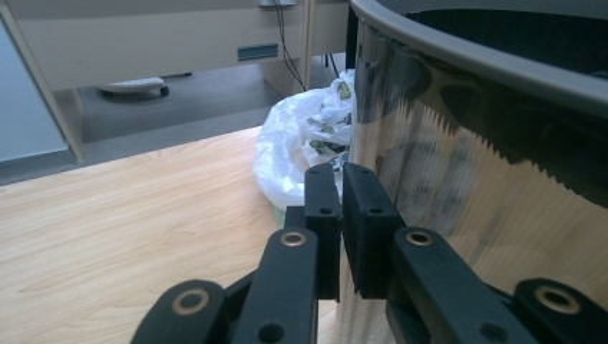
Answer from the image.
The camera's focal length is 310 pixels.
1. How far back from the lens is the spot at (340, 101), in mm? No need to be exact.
About 392 mm.
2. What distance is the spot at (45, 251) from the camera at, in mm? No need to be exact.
About 317 mm.
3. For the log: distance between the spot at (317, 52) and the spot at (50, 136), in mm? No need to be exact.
About 1269 mm.
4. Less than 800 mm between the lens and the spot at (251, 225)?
Yes.
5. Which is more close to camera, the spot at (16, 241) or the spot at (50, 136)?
The spot at (16, 241).
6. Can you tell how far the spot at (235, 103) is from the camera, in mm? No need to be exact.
About 1802 mm.
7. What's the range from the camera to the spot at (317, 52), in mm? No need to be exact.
About 1652 mm.
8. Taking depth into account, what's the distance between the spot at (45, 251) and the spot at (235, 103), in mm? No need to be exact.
About 1566 mm.
